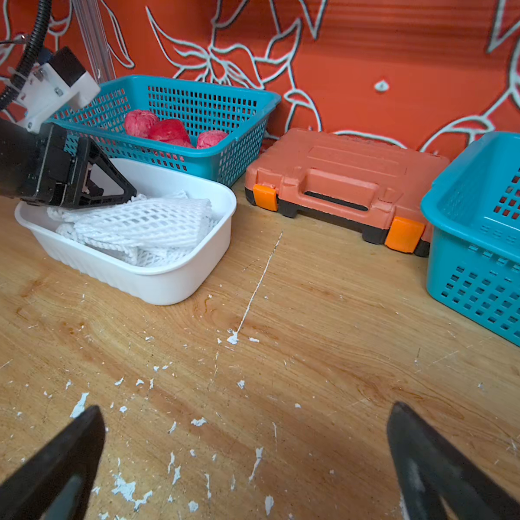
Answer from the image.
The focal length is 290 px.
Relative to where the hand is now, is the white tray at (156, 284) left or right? left
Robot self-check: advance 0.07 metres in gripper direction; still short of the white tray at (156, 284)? yes
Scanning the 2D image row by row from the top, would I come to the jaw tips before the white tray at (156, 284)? no
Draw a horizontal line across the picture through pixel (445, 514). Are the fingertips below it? no
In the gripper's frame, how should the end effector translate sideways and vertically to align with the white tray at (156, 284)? left: 0.091 metres, then down: 0.064 metres
